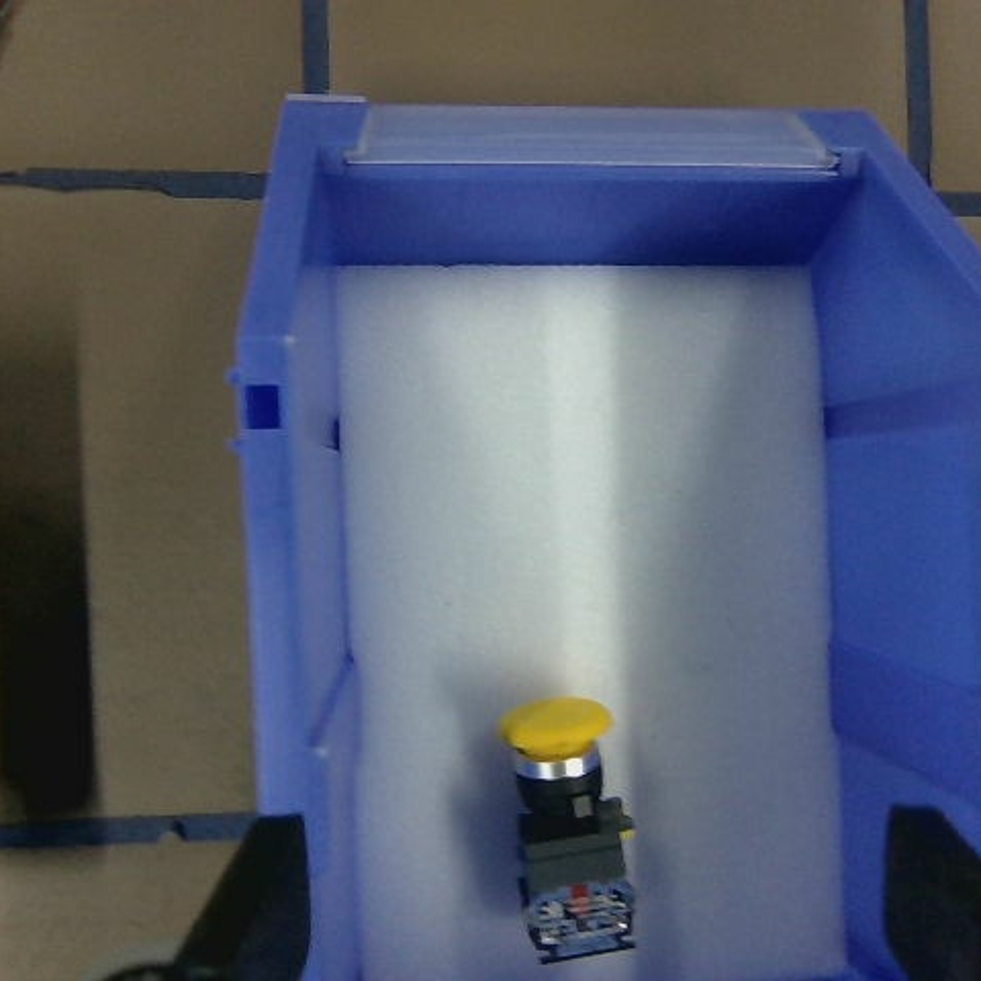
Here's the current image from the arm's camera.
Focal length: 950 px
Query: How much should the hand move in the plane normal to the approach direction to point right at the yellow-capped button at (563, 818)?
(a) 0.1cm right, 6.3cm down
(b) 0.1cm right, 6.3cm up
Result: a
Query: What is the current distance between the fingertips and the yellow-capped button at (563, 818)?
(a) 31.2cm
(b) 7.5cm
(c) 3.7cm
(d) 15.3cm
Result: d
